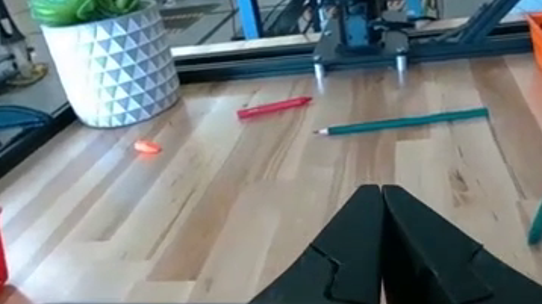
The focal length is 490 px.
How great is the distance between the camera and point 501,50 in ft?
1.875

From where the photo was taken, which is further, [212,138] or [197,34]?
[197,34]

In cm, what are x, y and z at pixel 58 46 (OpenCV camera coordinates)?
(-23.3, -11.8, 57.5)

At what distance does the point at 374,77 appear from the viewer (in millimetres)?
586

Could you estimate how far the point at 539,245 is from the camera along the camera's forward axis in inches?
11.57

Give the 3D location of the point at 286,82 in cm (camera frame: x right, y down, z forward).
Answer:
(2.2, -9.0, 63.3)

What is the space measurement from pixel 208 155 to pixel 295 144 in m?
0.089

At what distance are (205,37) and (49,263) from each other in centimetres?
358.7

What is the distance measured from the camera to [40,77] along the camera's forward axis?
12.660ft

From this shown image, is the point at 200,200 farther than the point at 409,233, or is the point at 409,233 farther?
the point at 200,200

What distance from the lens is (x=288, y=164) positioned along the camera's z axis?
45.3 cm

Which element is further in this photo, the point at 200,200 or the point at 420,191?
the point at 200,200

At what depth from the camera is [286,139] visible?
0.493 metres

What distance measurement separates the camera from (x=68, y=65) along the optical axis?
58.3 cm

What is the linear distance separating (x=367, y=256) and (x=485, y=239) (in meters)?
0.274

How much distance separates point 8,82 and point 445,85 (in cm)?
393.6

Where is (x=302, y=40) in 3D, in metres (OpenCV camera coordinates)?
(0.049, -0.172, 0.745)

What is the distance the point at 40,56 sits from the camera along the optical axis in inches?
166.48

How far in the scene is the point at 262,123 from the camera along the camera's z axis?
0.541 meters

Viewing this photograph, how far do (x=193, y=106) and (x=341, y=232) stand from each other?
0.556 m

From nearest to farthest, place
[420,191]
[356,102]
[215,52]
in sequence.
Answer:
[420,191], [356,102], [215,52]

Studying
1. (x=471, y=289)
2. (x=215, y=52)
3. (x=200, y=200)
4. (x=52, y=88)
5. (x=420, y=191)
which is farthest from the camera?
(x=52, y=88)

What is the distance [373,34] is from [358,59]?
39mm
